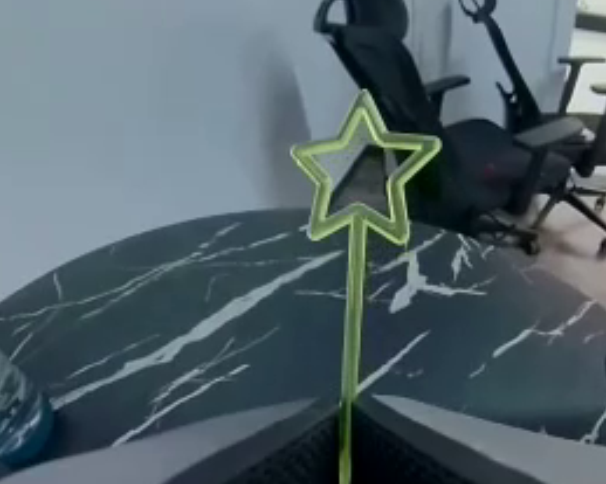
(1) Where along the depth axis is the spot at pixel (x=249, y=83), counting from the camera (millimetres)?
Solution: 986 millimetres
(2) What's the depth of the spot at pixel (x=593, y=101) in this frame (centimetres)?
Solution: 153 centimetres
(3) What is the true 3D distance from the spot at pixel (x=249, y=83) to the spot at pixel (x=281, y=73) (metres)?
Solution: 0.19 metres
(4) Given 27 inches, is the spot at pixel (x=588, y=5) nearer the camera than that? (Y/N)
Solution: N
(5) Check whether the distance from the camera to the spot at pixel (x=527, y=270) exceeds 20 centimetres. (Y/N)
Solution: Y
